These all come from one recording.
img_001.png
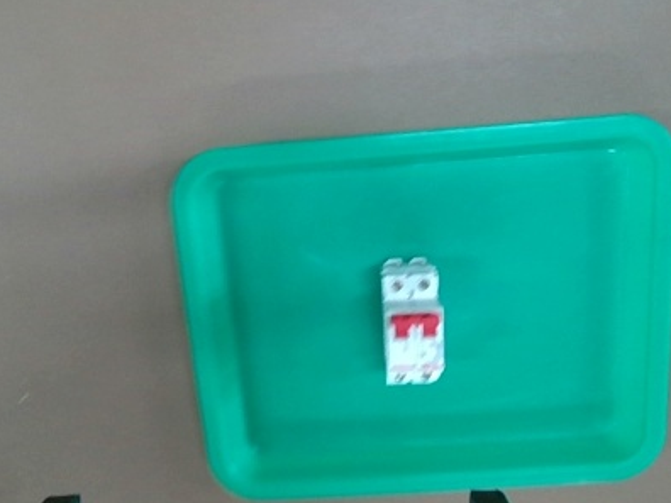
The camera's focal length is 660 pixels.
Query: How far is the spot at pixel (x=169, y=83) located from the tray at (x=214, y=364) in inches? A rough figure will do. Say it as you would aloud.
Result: Eight inches.
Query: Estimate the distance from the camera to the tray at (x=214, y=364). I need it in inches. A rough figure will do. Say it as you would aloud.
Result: Eighteen inches.
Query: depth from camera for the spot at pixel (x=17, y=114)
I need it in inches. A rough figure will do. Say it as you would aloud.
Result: Eighteen inches.
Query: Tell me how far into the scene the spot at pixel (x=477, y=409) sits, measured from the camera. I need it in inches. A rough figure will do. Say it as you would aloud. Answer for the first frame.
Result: Nineteen inches.
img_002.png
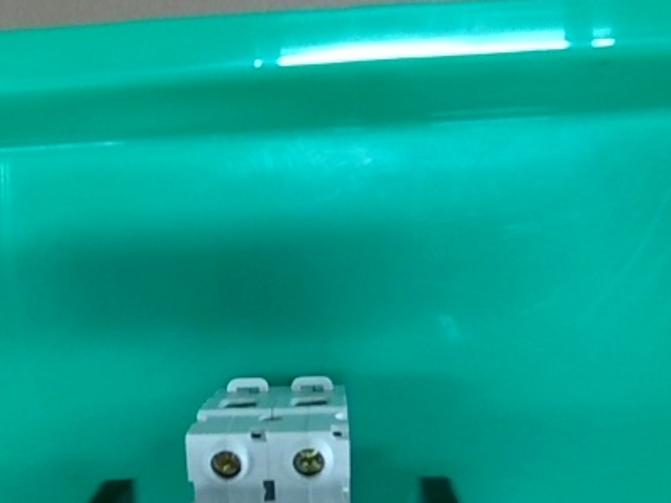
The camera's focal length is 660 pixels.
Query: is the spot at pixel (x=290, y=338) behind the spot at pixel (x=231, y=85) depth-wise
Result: Yes.
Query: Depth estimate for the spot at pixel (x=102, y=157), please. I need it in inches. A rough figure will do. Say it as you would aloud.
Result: Seven inches.
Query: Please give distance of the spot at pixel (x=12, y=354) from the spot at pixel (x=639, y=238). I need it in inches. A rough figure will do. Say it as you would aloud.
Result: Seven inches.
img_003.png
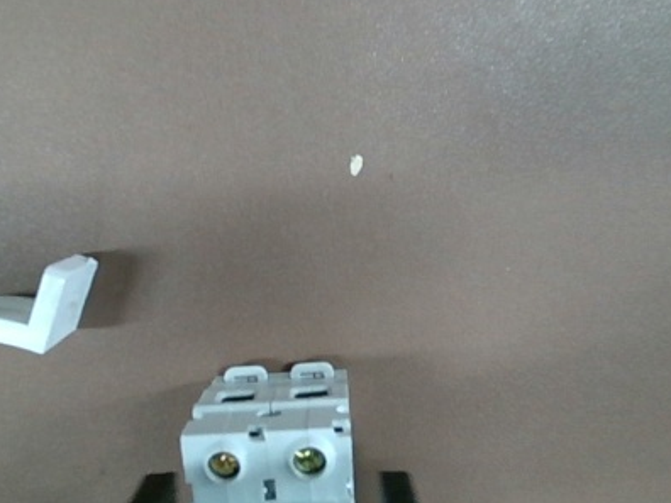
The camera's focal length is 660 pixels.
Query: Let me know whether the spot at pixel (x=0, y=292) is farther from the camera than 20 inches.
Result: No.
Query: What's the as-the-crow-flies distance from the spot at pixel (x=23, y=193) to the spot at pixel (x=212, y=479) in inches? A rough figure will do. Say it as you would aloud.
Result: Four inches.
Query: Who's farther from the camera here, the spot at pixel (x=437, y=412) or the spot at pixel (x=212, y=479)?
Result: The spot at pixel (x=437, y=412).
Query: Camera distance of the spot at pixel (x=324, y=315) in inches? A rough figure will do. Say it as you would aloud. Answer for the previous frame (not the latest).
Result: Seven inches.
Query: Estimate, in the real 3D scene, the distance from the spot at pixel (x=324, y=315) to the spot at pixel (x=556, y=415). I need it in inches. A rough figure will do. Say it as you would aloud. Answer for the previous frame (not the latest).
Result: Three inches.
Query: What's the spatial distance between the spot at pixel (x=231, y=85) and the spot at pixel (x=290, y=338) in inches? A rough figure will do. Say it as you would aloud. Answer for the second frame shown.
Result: Three inches.
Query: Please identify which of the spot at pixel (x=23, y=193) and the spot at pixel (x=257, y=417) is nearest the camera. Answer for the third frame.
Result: The spot at pixel (x=257, y=417).
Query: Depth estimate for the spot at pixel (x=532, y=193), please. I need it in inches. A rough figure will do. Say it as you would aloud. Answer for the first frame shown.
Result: Eighteen inches.
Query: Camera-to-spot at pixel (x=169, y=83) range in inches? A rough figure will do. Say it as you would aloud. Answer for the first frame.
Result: Seventeen inches.
